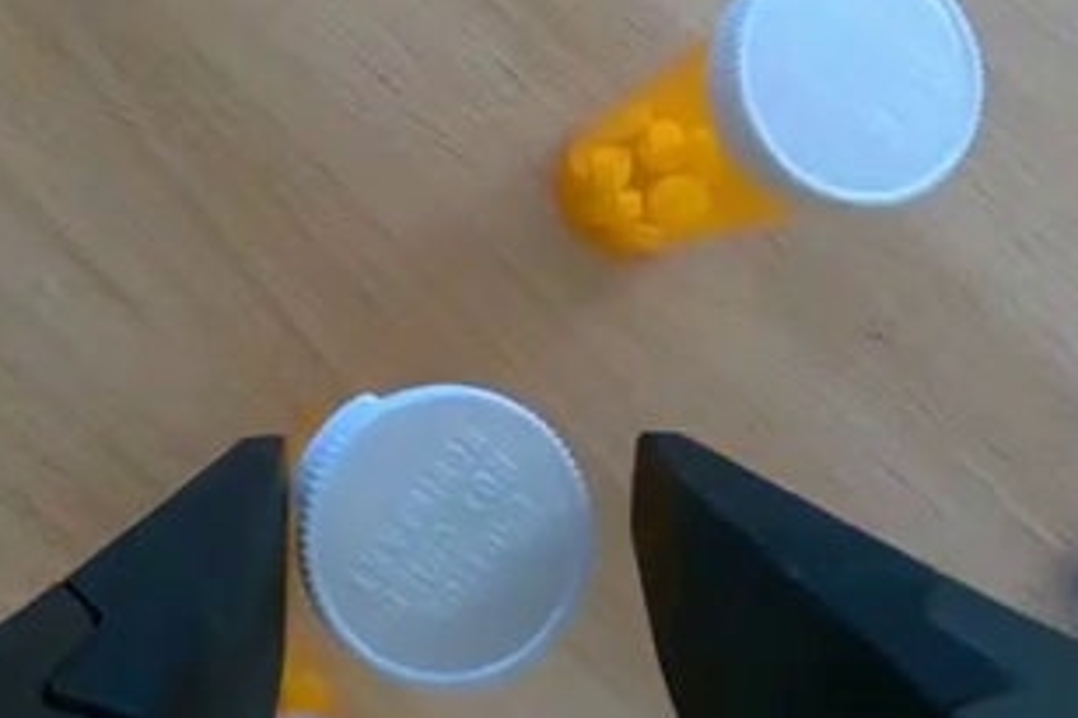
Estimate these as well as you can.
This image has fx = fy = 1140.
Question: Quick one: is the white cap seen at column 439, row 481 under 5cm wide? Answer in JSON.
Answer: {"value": true}

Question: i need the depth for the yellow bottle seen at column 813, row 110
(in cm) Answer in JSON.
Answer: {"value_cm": 10.8}

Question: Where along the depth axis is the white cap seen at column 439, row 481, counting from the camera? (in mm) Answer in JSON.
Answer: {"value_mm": 97}

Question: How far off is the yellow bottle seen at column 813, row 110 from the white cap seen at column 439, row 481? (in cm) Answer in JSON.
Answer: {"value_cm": 5.1}

